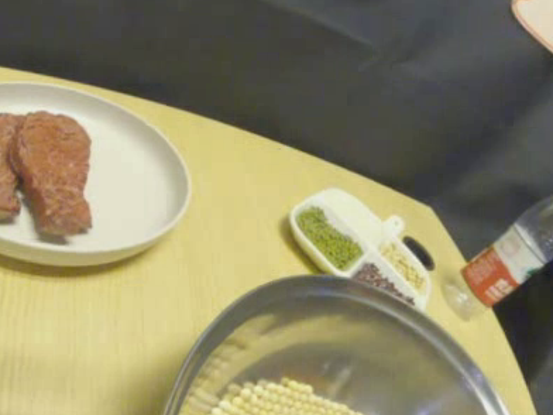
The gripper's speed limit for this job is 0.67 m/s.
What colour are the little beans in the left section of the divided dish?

They are green.

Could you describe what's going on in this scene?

A light wooden table holds a pale plate with brown pieces that look like meat, a shiny metal bowl or pot with corn in it, and a small white divided dish of beans or grains. A clear bottle with a red and white label is at the right edge of the table. Dark material fills the background.

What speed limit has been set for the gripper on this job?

The speed limit is 0.67 m/s.

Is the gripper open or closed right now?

I can't tell, because no part of the gripper is visible in the photo.

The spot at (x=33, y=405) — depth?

6.9 inches.

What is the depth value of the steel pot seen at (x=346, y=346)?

11.2 inches.

